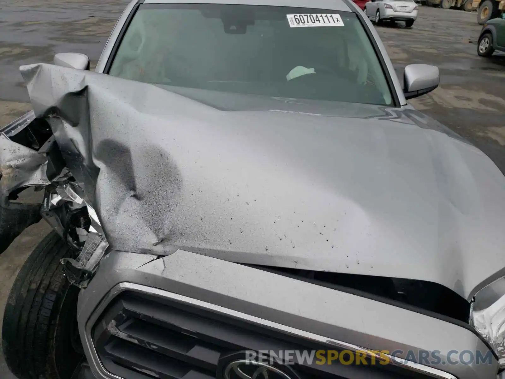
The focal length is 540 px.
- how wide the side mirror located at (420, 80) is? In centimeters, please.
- Approximately 21.4 cm.
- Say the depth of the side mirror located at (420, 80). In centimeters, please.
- It's roughly 289.0 cm from the lens.
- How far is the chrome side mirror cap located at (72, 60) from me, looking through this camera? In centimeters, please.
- 278.0 cm.
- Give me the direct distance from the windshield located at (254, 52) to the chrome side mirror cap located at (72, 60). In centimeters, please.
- 93.6 cm or so.
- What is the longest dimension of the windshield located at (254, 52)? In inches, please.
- About 52.8 in.
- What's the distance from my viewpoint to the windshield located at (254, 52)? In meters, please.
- It's about 2.790 m away.
